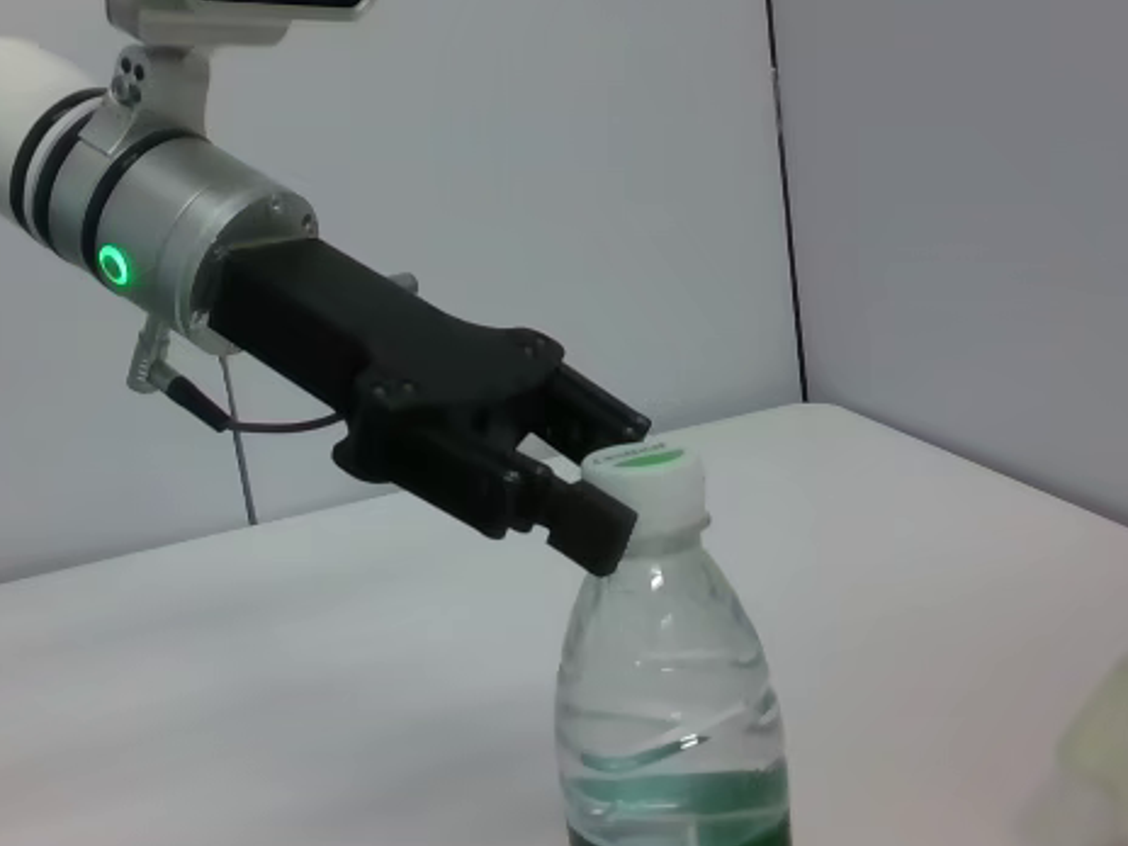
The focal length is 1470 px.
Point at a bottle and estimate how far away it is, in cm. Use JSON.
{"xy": [640, 842], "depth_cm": 38.7}
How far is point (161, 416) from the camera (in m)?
0.924
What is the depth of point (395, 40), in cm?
91.7
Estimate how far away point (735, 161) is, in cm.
100.0
